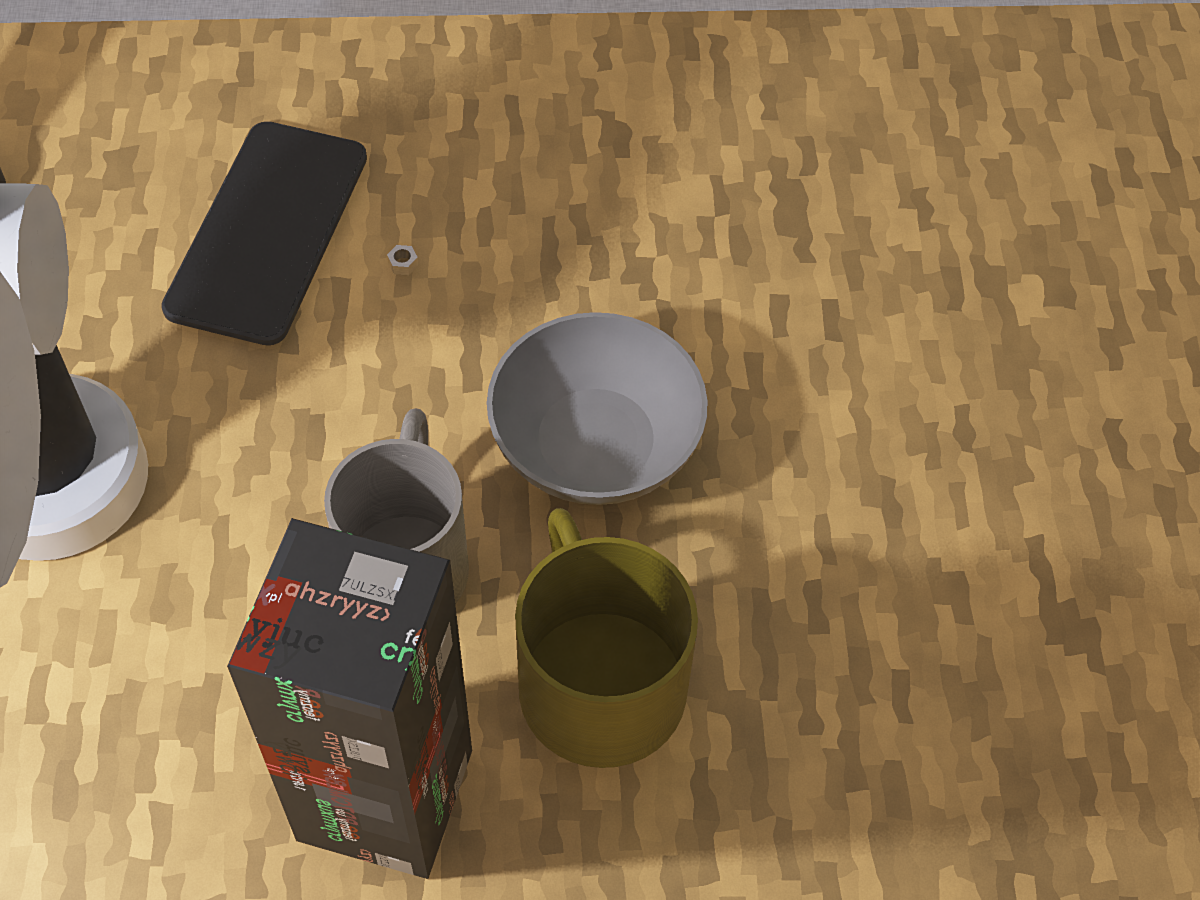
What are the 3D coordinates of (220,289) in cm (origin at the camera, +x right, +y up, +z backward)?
(-22.6, 9.5, -102.7)

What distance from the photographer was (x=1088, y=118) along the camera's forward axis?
1.123 m

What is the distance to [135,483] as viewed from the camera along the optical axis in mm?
943

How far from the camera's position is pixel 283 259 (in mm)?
1039

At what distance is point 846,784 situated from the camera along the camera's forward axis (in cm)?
88.1

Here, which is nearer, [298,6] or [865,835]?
[865,835]

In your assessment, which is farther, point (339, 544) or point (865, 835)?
point (865, 835)

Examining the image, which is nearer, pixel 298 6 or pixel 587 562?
pixel 587 562

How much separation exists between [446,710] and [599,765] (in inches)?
4.95

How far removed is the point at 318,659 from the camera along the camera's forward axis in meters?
0.682

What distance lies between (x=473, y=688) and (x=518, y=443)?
145 millimetres

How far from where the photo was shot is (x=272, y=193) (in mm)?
1066

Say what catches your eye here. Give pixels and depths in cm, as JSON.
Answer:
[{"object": "mug", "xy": [603, 647], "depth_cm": 91.4}, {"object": "bowl", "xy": [597, 407], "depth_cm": 99.3}]

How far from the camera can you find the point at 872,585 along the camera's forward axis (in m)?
0.941

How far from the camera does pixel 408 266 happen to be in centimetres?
103.8

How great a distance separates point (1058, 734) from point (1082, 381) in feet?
0.741

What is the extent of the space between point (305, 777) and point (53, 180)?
1.602ft

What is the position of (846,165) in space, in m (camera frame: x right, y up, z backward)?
(0.157, 0.181, -1.098)
